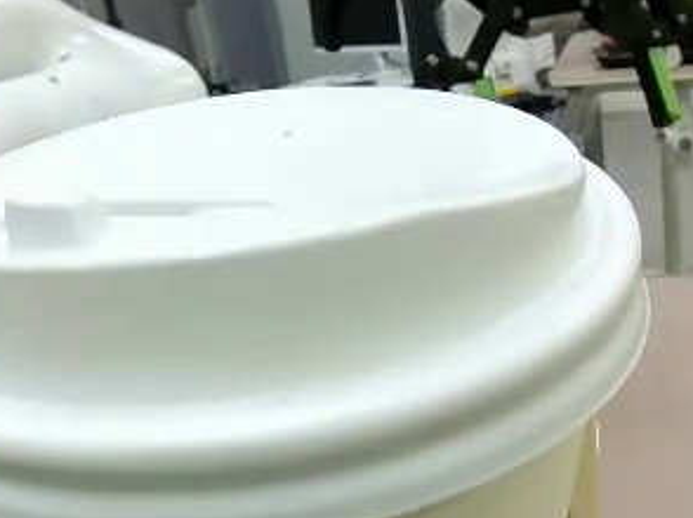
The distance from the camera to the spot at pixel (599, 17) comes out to forty-three centimetres.
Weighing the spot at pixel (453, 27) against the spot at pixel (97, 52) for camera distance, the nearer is the spot at pixel (453, 27).
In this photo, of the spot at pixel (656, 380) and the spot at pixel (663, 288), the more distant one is the spot at pixel (663, 288).
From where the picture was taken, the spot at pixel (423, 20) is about forty-three centimetres away.
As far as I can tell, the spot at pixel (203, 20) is five hundred sixty-seven centimetres from the camera.
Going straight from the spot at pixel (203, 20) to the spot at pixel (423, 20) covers five hundred fifty-four centimetres.
